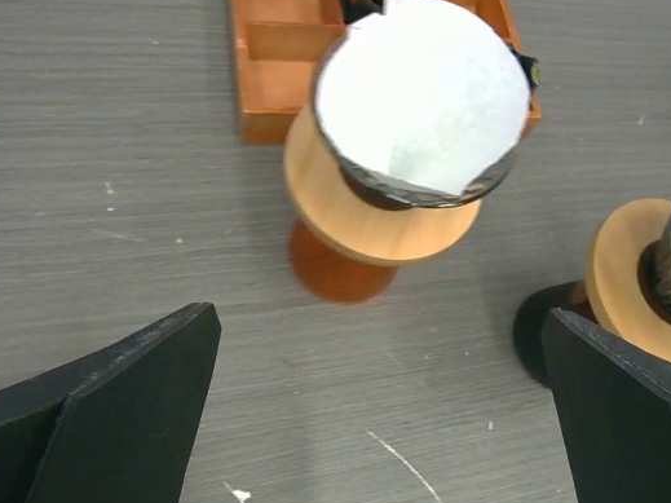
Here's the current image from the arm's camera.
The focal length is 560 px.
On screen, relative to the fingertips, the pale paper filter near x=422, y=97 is higher.
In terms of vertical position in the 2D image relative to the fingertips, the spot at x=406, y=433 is further down.
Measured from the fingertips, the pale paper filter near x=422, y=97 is 0.145 m away.
